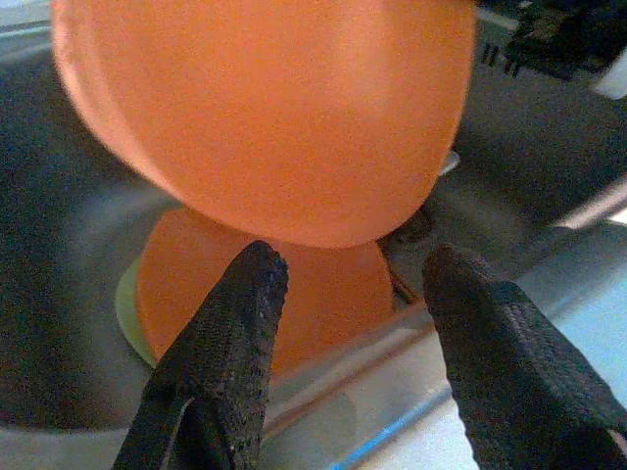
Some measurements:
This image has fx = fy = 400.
Which is farther out, the spot at pixel [62, 213] or the spot at pixel [406, 338]? -> The spot at pixel [62, 213]
Determine whether the spot at pixel [602, 244] is positioned at a distance of less than 400 mm from the camera. -> Yes
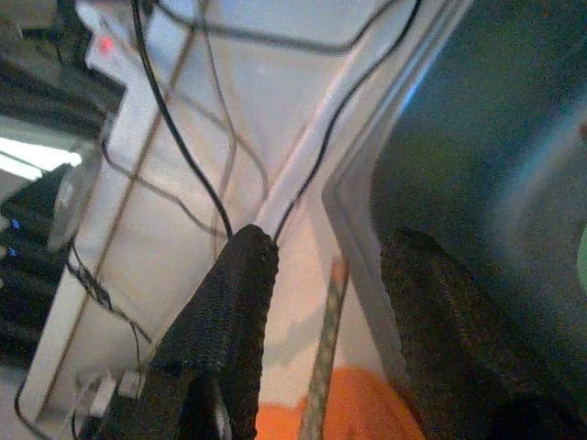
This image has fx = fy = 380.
Which is farther out, the spot at pixel [448, 419] or the spot at pixel [225, 198]? -> The spot at pixel [225, 198]
Determine whether the spot at pixel [541, 273] is positioned at a distance of less than 470 mm from the camera. -> Yes
